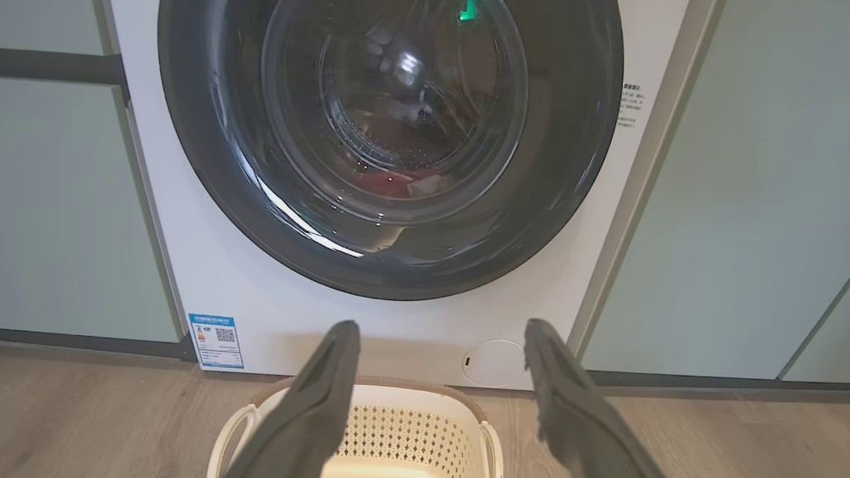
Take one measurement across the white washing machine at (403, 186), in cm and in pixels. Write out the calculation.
True size ≈ 61.6 cm
Endpoints: (149, 186), (622, 186)
Size in pixels = 622 − 149 = 473 px
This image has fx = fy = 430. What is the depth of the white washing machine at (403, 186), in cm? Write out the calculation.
Distance = focal length × true size ÷ size in pixels = 430 × 61.6 ÷ 473 = 56.0 cm
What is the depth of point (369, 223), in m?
0.572
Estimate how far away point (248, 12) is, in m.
0.435
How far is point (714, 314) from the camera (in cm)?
71.0
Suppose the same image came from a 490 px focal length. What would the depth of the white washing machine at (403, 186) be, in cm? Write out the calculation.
Distance = focal length × true size ÷ size in pixels = 490 × 61.6 ÷ 473 = 63.8 cm
